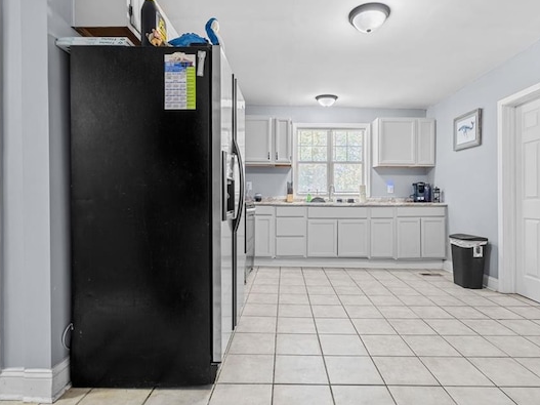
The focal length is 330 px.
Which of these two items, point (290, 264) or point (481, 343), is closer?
point (481, 343)

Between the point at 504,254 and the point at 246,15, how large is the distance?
11.7 feet

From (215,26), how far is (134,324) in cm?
174

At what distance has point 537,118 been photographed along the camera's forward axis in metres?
3.19

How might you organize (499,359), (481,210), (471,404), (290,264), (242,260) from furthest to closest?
(290,264)
(481,210)
(242,260)
(499,359)
(471,404)

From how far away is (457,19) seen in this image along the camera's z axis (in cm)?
271

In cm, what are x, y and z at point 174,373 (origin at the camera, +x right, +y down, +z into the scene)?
(-50, 90, 181)

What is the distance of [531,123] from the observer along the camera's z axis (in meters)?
3.28

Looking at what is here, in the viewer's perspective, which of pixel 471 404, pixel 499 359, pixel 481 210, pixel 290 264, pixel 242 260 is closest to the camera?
pixel 471 404

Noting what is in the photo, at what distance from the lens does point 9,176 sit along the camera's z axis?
177cm

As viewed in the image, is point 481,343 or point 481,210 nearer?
point 481,343

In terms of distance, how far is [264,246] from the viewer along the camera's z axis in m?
5.00

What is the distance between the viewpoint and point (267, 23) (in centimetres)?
289

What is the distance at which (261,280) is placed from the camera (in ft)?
13.8

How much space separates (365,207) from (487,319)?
2400 mm

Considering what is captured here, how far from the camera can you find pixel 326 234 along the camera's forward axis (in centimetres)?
495

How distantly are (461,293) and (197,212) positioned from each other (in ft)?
10.4

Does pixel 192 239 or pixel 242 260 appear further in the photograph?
pixel 242 260

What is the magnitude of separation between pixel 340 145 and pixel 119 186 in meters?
4.44

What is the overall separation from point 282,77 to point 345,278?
2.70 metres

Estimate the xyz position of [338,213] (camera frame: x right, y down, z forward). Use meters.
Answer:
(1.03, 0.17, 4.94)

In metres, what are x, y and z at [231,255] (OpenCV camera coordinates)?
(-0.24, 0.33, 2.09)

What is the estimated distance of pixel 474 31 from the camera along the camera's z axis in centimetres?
289
